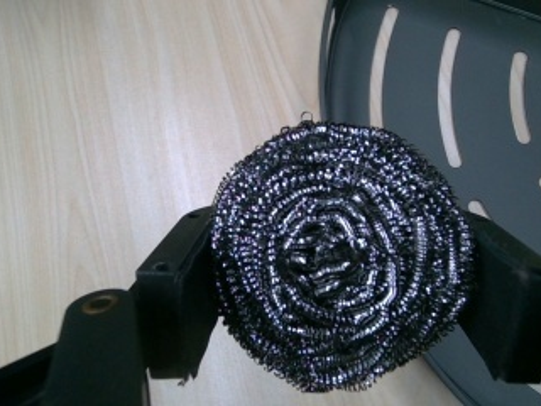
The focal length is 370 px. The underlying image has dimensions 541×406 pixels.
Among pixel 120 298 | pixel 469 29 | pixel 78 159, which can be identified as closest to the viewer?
pixel 120 298

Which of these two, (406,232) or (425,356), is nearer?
(406,232)

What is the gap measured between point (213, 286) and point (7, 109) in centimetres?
26.7

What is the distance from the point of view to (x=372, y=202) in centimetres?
7.0

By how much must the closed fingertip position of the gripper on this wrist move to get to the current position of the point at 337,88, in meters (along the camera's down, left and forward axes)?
(-0.078, -0.024, 0.109)

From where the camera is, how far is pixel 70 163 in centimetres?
25.2

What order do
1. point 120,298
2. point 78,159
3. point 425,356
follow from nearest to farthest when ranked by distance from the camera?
point 120,298 < point 425,356 < point 78,159

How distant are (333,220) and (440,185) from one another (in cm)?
2.3

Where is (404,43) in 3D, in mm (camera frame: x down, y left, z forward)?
(-97, -82, 217)

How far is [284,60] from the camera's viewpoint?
0.234m

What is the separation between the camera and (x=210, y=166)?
231mm

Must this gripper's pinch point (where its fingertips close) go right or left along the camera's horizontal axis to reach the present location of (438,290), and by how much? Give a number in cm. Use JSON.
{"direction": "right", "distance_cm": 1.7}

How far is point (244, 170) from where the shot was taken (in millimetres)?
77

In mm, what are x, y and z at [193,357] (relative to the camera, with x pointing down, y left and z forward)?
(32, 16, 77)

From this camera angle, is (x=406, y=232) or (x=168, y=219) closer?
(x=406, y=232)

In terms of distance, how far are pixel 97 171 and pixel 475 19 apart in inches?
10.03

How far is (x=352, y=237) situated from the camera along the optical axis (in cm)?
7.0

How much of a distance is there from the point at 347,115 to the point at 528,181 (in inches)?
4.17

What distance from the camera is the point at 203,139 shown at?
0.774 feet

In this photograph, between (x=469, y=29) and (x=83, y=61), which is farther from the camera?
(x=83, y=61)

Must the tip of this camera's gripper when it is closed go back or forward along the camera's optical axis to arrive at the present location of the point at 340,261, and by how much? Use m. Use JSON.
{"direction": "back", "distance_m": 0.042}

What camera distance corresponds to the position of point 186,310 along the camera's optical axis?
7.1cm

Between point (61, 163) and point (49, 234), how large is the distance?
4.8 cm

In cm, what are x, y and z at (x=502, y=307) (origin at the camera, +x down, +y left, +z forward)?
(2.0, -4.5, 6.8)

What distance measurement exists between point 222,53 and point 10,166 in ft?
0.537

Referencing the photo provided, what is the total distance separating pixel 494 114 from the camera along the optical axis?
0.655 ft

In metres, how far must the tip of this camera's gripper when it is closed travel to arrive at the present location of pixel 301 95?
0.138
